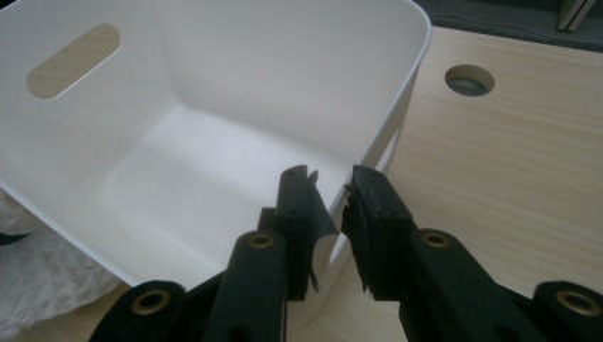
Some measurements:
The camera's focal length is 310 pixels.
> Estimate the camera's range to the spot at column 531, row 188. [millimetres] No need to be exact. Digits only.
256
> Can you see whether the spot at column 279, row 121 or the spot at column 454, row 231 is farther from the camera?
spot at column 279, row 121
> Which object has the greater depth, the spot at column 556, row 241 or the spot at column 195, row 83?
spot at column 195, row 83
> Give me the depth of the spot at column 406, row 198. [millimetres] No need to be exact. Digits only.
262
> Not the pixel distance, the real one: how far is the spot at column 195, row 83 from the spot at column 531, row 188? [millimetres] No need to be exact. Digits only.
320
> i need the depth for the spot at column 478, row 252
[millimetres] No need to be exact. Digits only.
233
